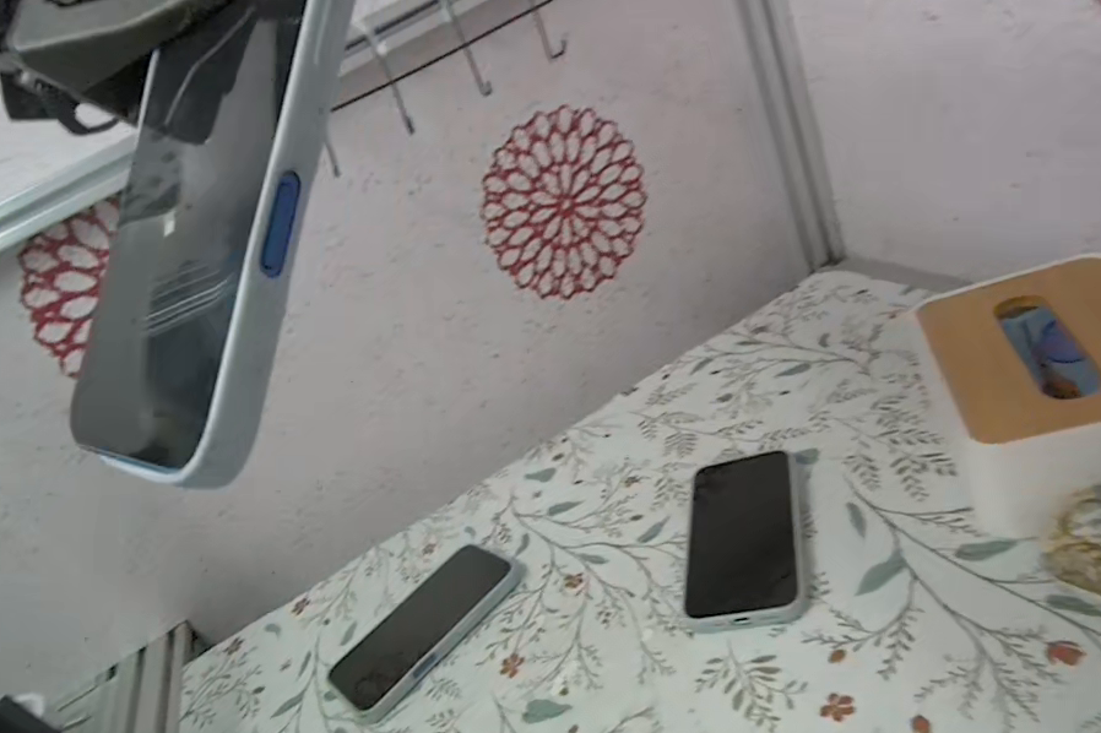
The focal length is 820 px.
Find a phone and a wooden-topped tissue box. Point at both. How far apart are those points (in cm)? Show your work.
Phone: at (466, 587), depth ~ 62.1 cm
Wooden-topped tissue box: at (1079, 384), depth ~ 44.7 cm
Difference across the image ~ 36.9 cm
Depth difference = 62.1 - 44.7 = 17.4 cm
Distance = sqrt(difference across the image**2 + depth difference**2) = sqrt(36.9**2 + 17.4**2) = 40.8 cm
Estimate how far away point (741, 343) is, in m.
0.773
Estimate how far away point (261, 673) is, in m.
0.665
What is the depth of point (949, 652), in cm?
41.8
